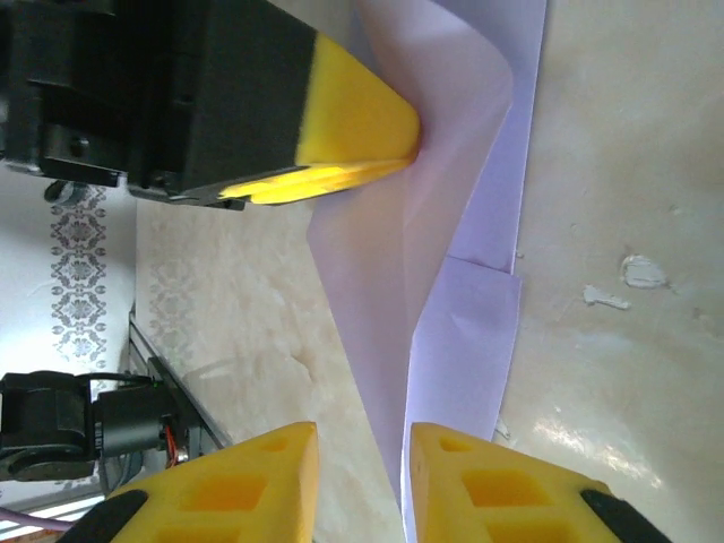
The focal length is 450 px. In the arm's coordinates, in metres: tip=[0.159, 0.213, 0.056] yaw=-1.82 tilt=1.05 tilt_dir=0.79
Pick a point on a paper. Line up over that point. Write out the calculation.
Paper: at (454, 227)
Spot straight below the gripper: (513, 406)
Error right in the image ≈ -0.021 m
Error up in the image ≈ 0.050 m
Image right, in the arm's axes = (cos(yaw), sin(yaw)) = (cos(-1.82), sin(-1.82)) = (-0.247, -0.969)
Image up, in the arm's axes = (-sin(yaw), cos(yaw)) = (0.969, -0.247)
Move = error right * image right + error up * image up = -0.021 * (-0.247, -0.969) + 0.050 * (0.969, -0.247) = (0.054, 0.008) m
Goal = tip + move = (0.159, 0.213) + (0.054, 0.008) = (0.213, 0.221) m
Distance to move = sqrt(0.054^2 + 0.008^2) = 0.055 m
Lined up before the move (within 0.02 m)? 0.055 >= 0.02, so no
